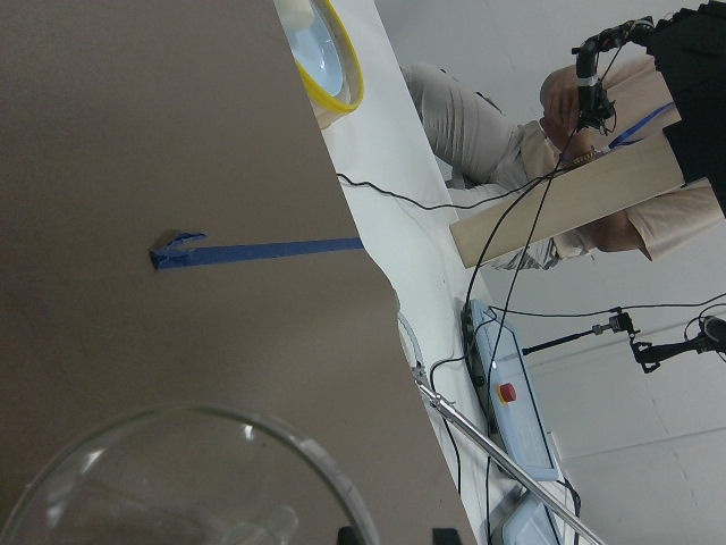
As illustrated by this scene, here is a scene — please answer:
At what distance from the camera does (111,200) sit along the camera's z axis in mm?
244

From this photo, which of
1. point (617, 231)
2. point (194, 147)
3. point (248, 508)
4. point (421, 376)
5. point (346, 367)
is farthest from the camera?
point (617, 231)

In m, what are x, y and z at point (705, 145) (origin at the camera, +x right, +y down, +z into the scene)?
(0.538, -0.205, 0.829)

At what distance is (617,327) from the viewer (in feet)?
3.55

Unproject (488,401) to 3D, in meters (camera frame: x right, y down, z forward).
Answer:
(0.191, 0.192, 0.807)

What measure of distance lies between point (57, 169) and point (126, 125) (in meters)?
0.05

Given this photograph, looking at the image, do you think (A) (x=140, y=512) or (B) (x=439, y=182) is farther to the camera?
(B) (x=439, y=182)

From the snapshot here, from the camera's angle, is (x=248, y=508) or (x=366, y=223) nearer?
(x=248, y=508)

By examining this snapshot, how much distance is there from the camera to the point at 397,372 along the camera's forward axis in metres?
0.42

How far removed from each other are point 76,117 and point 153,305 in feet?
0.31

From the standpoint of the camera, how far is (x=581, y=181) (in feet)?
2.99

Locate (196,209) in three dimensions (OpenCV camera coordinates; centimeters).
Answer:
(-9.1, -3.6, 29.0)

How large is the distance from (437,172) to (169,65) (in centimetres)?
83.1

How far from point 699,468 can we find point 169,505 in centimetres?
232.4

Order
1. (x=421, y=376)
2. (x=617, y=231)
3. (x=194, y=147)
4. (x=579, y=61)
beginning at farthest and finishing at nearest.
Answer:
(x=617, y=231), (x=579, y=61), (x=421, y=376), (x=194, y=147)

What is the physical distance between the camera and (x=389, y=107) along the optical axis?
98.9 centimetres

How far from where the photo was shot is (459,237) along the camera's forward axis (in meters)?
1.02

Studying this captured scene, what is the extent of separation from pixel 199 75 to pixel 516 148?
3.868 ft

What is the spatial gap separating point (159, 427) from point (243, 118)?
0.719 feet

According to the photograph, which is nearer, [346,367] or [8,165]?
[8,165]

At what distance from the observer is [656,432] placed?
205.4 centimetres

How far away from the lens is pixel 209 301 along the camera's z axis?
10.78 inches

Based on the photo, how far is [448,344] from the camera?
80.9cm
